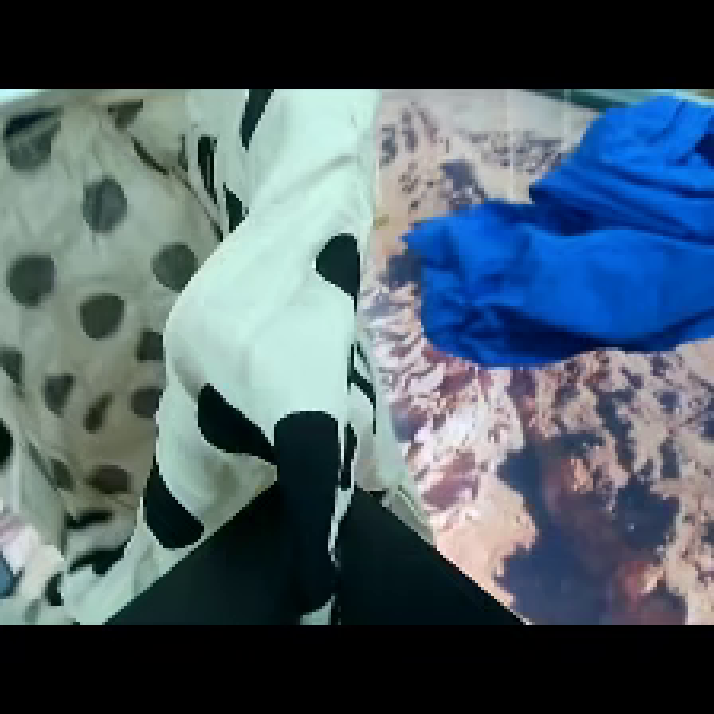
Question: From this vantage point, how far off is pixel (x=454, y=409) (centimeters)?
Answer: The camera is 66.0 cm from pixel (x=454, y=409).

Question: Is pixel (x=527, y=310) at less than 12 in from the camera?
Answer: No

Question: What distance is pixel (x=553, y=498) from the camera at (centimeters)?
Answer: 57.3 cm from the camera.

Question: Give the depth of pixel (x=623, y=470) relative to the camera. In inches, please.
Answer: Approximately 22.8 in.

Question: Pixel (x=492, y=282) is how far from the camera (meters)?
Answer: 0.720 m, roughly.

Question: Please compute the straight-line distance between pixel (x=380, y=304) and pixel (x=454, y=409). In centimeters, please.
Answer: I get 17.4 cm.

